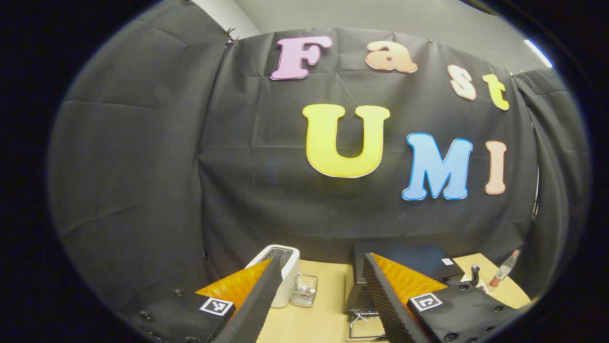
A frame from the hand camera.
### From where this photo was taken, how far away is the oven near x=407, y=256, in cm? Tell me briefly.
Close to 45.0 centimetres.

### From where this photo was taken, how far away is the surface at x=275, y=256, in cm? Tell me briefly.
Close to 54.2 centimetres.

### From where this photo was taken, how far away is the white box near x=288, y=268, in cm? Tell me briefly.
Close to 47.2 centimetres.

